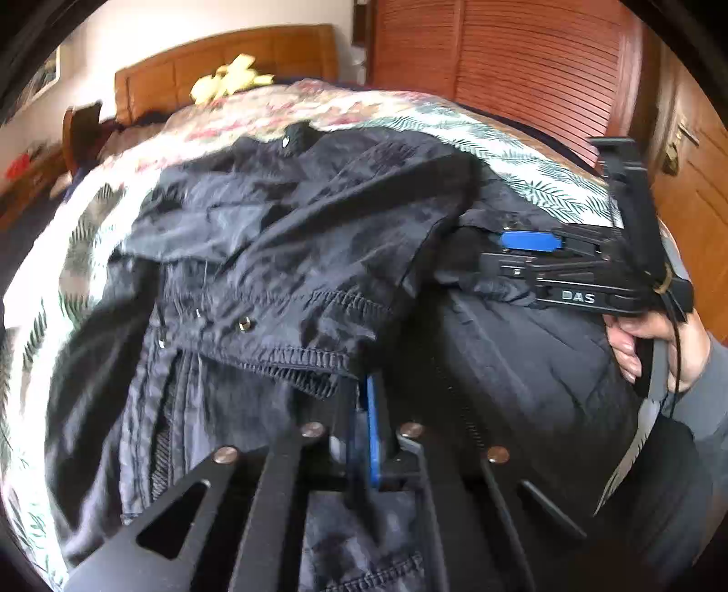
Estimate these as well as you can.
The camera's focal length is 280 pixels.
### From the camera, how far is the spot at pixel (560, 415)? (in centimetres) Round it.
12

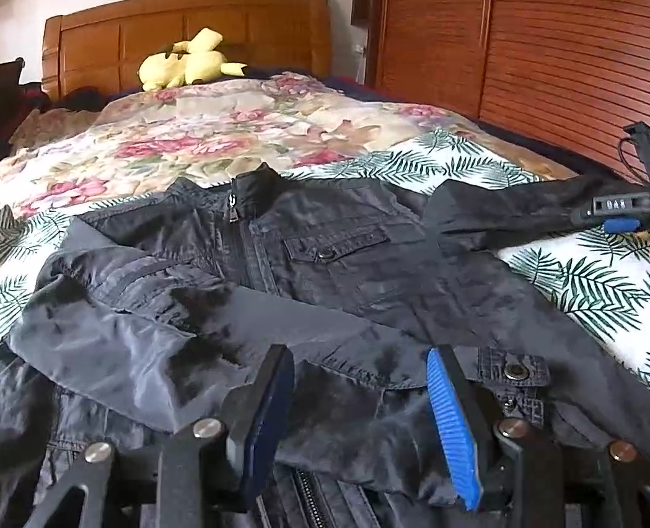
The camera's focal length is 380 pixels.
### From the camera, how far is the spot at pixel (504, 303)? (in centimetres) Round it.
32

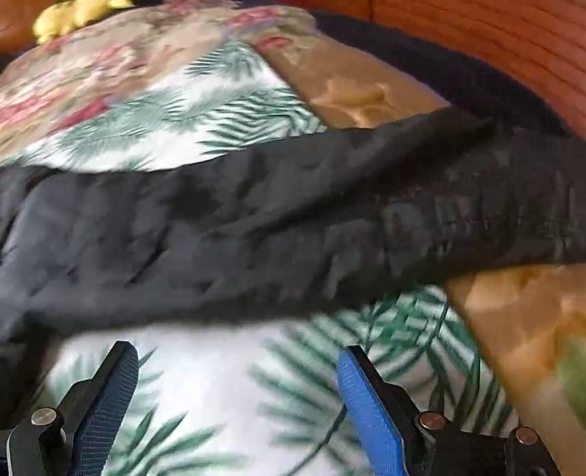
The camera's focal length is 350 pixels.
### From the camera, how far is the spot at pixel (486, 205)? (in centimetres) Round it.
16

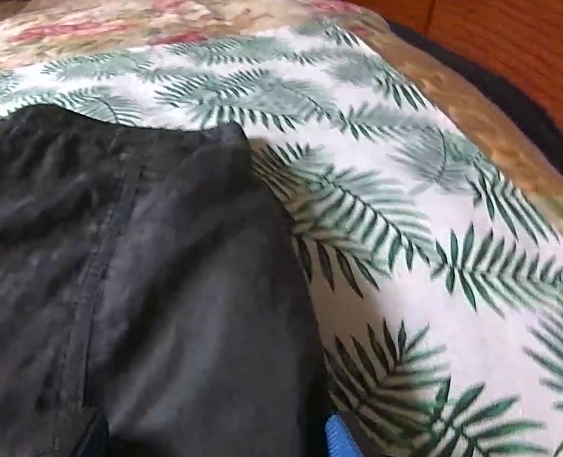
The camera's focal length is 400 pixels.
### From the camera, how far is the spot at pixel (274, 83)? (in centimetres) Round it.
46

